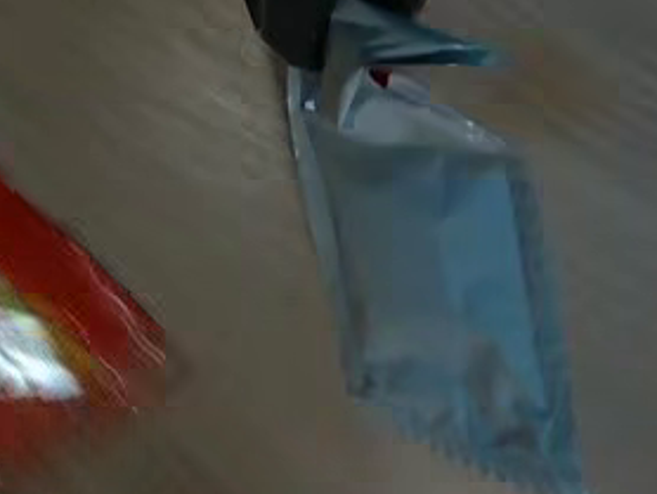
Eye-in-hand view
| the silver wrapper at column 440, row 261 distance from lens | 13.7 cm. |
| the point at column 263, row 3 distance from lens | 8.6 cm. |
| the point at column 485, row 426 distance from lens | 15.9 cm. |
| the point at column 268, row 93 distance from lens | 12.4 cm. |
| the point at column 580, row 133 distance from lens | 13.7 cm. |
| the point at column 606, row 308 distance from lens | 15.4 cm. |
